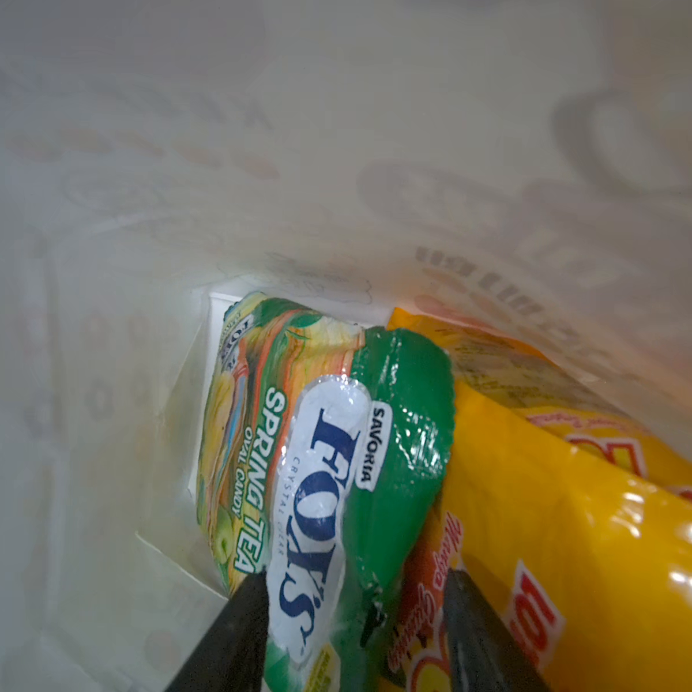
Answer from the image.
Question: Which horizontal direction in the image must a gripper holding the green packet at <330, 407> go to deliver it to the yellow packet at <637, 594>, right or left?
1) left
2) right
Answer: 2) right

Question: If this were one lens of a stereo pair, which would show the smaller disparity between left and right images: the yellow packet at <637, 594> or the green packet at <330, 407>?
1) the green packet
2) the yellow packet
Answer: 1) the green packet

Question: Seen from the camera, which direction should I sweep my arm to get from the yellow packet at <637, 594> over to the green packet at <330, 407>: left or right?
1) right
2) left
Answer: 2) left

